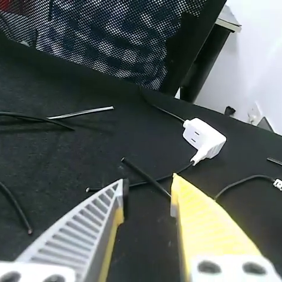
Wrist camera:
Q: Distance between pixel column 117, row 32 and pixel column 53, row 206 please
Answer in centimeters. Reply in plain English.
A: Taking depth into account, pixel column 117, row 32 and pixel column 53, row 206 are 32.9 centimeters apart.
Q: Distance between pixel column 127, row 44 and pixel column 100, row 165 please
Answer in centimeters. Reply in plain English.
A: Taking depth into account, pixel column 127, row 44 and pixel column 100, row 165 are 27.6 centimeters apart.
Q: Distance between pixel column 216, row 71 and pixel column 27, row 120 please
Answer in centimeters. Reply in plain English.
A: Taking depth into account, pixel column 216, row 71 and pixel column 27, row 120 are 150.3 centimeters apart.
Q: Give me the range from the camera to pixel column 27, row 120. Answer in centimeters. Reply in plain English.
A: Pixel column 27, row 120 sits 27.0 centimeters from the camera.
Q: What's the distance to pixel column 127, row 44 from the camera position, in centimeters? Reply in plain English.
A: The range from the camera to pixel column 127, row 44 is 45.6 centimeters.
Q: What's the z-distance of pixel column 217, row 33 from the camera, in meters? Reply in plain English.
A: Pixel column 217, row 33 has a depth from the camera of 1.424 meters.
